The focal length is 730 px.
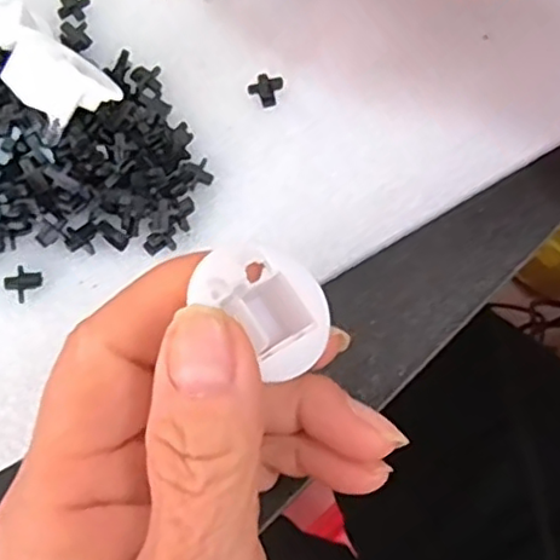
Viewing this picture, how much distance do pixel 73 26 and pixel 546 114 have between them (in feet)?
0.512

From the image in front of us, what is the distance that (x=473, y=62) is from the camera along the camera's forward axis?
24.4cm

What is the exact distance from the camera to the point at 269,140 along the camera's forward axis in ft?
0.760

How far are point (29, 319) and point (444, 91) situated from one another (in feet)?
0.488

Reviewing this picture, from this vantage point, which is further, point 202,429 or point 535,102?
point 535,102

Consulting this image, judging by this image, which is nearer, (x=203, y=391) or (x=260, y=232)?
(x=203, y=391)

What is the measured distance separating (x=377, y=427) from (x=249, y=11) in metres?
0.148

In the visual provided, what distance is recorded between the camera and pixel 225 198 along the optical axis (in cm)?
22.5

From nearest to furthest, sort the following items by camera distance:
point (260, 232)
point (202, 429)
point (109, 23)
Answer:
point (202, 429)
point (260, 232)
point (109, 23)

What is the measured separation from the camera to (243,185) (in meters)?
0.226

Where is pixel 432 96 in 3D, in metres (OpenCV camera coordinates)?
(0.050, -0.060, 0.240)

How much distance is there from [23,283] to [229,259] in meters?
0.080

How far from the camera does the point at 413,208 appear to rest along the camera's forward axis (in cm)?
22.8

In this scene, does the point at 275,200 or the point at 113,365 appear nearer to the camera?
the point at 113,365

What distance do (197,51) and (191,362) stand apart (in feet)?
0.436

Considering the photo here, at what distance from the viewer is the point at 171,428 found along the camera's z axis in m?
0.140

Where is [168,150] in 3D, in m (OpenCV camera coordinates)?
(-0.034, -0.039, 0.223)

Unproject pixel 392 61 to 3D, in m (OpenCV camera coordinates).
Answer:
(0.037, -0.072, 0.244)

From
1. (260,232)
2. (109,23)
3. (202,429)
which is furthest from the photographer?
(109,23)

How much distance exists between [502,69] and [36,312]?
167mm

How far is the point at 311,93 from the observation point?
23.8 cm

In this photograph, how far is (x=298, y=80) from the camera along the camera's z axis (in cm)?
23.9

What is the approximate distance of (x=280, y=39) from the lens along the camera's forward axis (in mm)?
244
